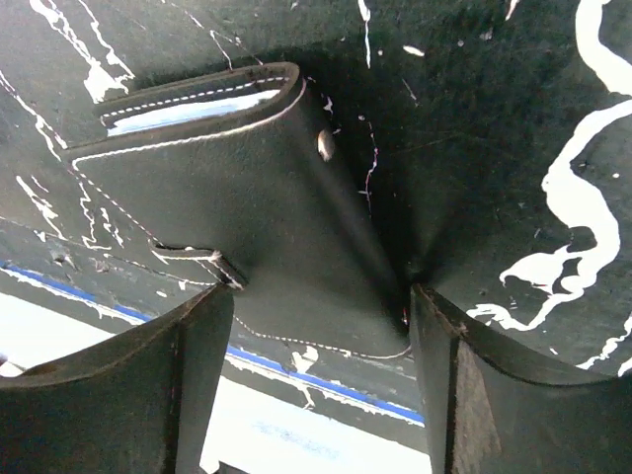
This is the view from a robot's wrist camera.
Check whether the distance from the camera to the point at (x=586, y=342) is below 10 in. yep
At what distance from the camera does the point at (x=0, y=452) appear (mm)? 53
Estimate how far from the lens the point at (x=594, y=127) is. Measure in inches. 3.3
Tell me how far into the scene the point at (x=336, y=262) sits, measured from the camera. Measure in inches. 4.8
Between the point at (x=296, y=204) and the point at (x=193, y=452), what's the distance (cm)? 6.8
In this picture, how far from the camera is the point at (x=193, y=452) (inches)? 4.3
